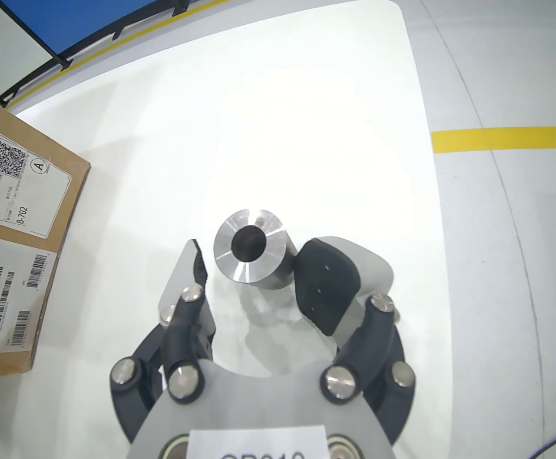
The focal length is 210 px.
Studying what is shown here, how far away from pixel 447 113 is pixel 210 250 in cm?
106.1

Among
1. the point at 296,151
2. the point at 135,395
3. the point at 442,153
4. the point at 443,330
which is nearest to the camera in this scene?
the point at 135,395

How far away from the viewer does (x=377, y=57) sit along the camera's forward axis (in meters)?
0.180

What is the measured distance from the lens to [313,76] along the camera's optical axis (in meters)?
0.193

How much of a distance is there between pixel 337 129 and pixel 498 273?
742mm

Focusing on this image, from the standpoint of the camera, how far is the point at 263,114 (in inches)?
7.74

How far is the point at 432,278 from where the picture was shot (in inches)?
4.83

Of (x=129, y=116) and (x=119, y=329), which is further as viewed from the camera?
(x=129, y=116)

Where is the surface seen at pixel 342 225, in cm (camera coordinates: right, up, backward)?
(5.2, 0.4, -14.8)

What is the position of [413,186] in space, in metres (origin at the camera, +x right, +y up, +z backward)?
(0.100, 0.032, -0.141)

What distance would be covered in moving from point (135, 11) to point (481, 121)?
2588 millimetres

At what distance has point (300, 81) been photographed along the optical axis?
0.196 meters

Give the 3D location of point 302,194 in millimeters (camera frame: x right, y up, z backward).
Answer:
(26, 28, -163)

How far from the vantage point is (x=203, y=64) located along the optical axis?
244mm

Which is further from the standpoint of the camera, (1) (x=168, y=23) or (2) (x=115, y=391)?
(1) (x=168, y=23)

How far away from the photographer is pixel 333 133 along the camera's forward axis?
0.170 m

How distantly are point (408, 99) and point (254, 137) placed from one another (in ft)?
0.439

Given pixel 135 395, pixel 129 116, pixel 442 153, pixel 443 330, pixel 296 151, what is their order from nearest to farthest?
pixel 135 395
pixel 443 330
pixel 296 151
pixel 129 116
pixel 442 153

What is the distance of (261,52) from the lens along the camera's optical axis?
222 mm

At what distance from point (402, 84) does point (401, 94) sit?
0.011 m

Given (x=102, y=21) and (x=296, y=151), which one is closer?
(x=296, y=151)

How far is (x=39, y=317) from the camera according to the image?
208 mm

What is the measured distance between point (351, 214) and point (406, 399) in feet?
0.350
